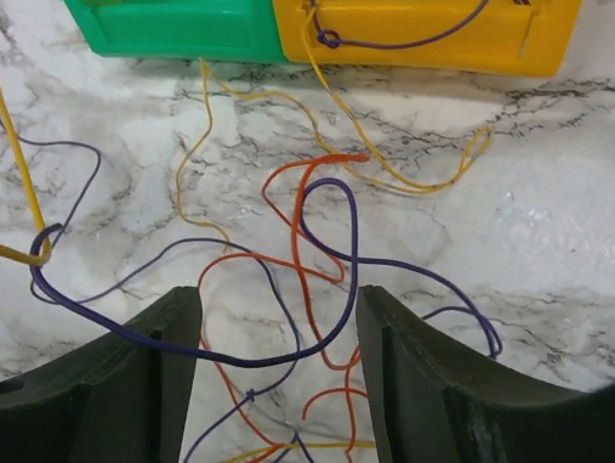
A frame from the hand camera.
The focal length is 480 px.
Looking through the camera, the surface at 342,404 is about 0.244 metres away.
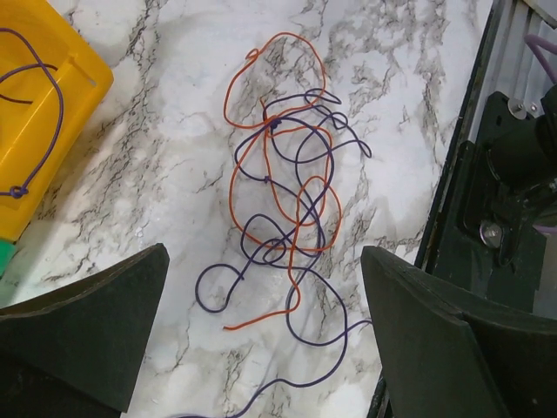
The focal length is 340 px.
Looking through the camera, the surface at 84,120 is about 0.210 metres away.
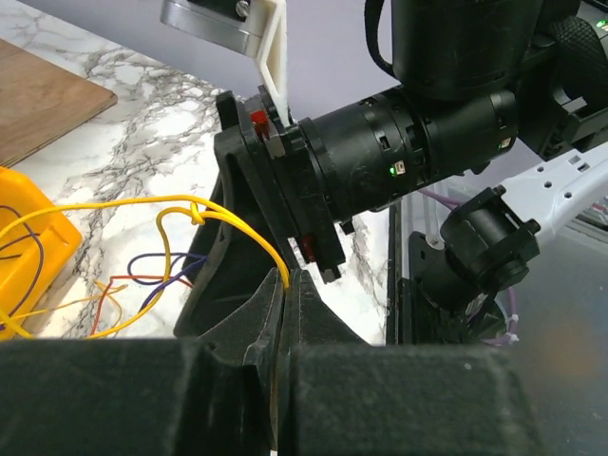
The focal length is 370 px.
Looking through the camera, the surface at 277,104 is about 0.154 metres away.
